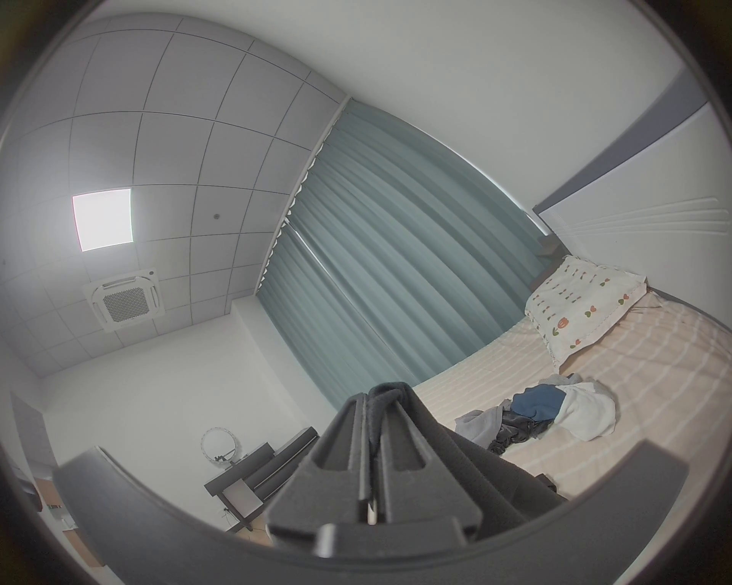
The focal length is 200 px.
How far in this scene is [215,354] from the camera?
263.5 cm

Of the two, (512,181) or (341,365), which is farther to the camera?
(341,365)

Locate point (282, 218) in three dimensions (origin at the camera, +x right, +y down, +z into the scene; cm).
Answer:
(-111.2, -100.0, 243.7)

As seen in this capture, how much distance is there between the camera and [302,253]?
2410mm

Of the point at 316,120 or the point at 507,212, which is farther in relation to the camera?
the point at 316,120

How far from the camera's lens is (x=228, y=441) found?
1.960 metres

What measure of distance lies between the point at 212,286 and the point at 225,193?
1456mm

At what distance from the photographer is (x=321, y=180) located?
2.008 m

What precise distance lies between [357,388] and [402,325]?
1144 millimetres

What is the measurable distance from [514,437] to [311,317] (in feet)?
8.097

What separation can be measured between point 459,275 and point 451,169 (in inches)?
33.90

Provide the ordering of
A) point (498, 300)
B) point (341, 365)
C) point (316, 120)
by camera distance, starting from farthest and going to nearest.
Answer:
point (341, 365), point (316, 120), point (498, 300)

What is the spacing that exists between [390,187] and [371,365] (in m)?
1.885

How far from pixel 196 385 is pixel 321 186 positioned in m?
3.235

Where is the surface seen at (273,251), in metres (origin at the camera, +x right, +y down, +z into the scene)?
(-1.372, -0.614, 2.764)

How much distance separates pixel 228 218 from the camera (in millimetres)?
1864

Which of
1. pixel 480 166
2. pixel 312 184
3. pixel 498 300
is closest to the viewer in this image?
pixel 480 166

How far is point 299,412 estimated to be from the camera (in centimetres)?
257.2

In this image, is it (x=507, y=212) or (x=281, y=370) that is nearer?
(x=507, y=212)

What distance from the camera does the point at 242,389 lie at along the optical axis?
255.2 cm

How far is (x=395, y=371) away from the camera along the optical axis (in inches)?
80.32

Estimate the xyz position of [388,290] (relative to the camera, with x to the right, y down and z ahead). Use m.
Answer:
(0.220, -0.021, 1.878)

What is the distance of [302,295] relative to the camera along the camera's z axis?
101.85 inches
